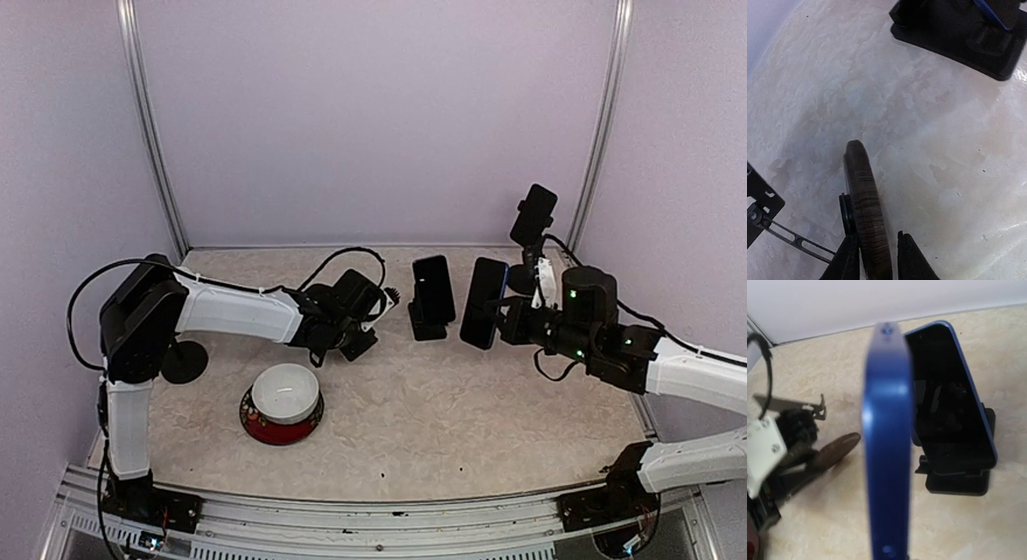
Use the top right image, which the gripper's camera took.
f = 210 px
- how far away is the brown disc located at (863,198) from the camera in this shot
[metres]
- Close to 0.087 metres.
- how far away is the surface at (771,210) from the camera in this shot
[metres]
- Close to 0.115 metres.
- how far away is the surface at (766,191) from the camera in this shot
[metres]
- Close to 0.108 metres.
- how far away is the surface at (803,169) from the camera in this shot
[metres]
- Close to 0.199 metres.
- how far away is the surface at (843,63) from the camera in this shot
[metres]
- Close to 0.201 metres.
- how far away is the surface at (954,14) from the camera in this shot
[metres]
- Close to 0.149 metres.
